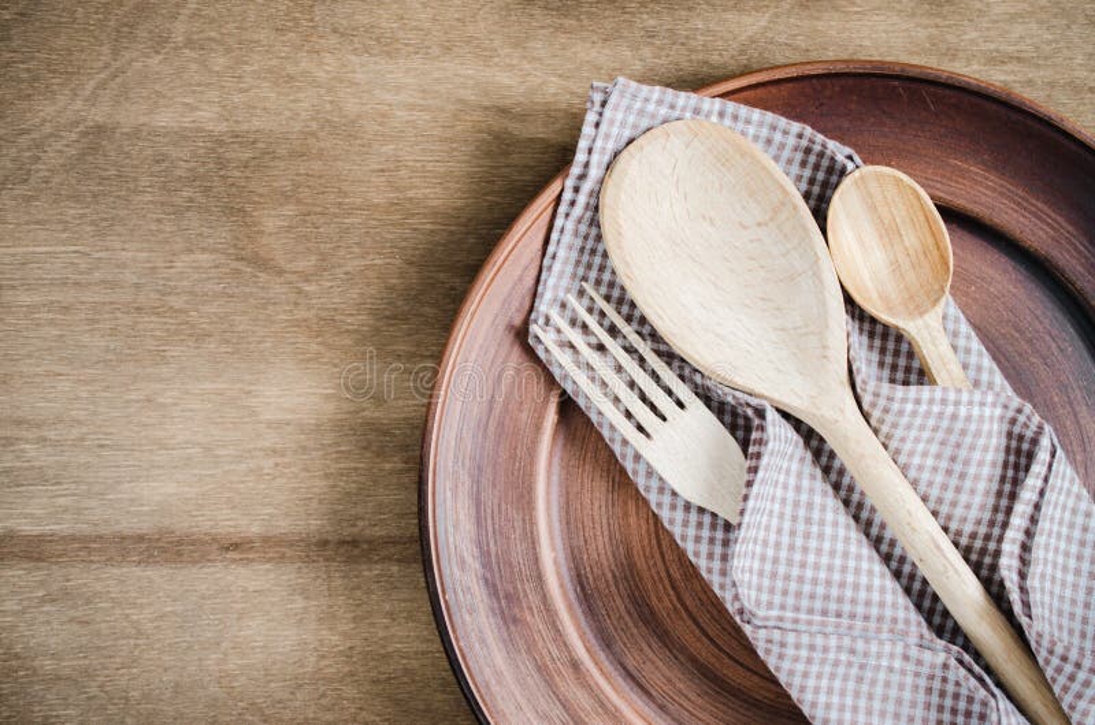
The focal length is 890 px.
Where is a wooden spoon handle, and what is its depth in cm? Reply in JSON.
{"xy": [941, 564], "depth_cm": 25.3}
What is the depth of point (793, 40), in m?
0.31
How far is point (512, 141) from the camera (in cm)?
31.0
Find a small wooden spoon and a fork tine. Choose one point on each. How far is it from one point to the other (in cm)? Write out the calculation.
Small wooden spoon: at (897, 261), depth ≈ 27.0 cm
Fork tine: at (594, 393), depth ≈ 27.1 cm
Offset across the image ≈ 10.1 cm
Depth offset = 27.1 - 27.0 = 0.1 cm
Distance = √(offset across the image² + depth offset²) = √(10.1² + 0.1²) = 10.1 cm
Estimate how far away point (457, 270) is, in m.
0.31
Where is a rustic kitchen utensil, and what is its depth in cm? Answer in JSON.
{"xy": [661, 420], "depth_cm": 27.1}
